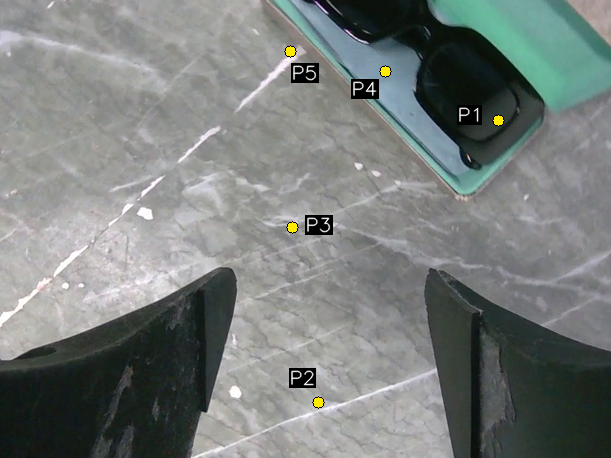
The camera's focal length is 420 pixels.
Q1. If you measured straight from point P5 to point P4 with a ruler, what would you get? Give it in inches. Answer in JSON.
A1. {"value_in": 2.1}

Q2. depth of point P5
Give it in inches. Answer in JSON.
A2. {"value_in": 9.2}

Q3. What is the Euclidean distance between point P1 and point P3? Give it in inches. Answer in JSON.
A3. {"value_in": 4.9}

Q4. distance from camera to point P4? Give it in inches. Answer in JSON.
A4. {"value_in": 8.8}

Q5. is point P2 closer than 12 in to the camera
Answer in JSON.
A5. {"value": true}

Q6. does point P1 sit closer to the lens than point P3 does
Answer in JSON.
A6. {"value": true}

